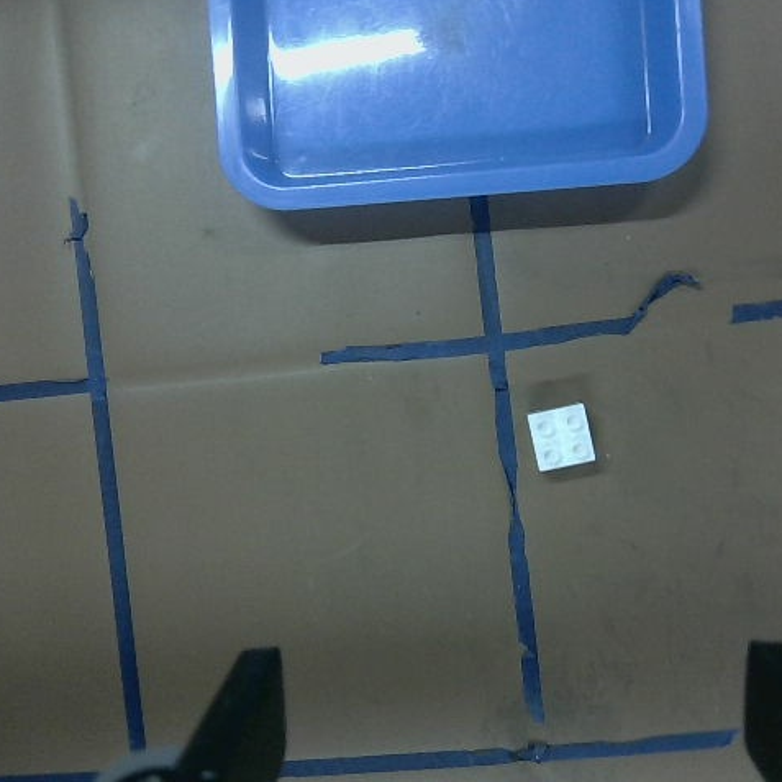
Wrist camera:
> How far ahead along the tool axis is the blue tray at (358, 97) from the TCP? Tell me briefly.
Looks like 0.301 metres.
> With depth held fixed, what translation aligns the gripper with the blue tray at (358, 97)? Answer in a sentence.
Shift it 0.069 metres to the left and 0.201 metres up.
